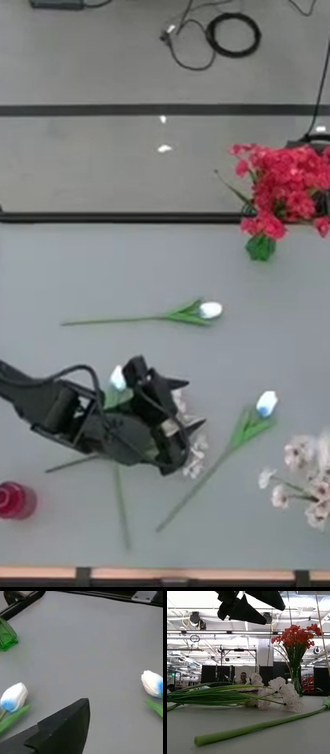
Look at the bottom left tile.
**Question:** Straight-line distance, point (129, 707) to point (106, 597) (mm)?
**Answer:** 369 mm.

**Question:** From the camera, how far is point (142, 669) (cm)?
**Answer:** 34.7 cm.

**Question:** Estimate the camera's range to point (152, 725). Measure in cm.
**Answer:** 26.9 cm.

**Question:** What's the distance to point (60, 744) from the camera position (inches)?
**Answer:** 3.0 in.

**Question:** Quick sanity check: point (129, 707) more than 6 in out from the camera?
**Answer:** Yes.

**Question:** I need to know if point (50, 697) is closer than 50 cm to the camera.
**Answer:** Yes.

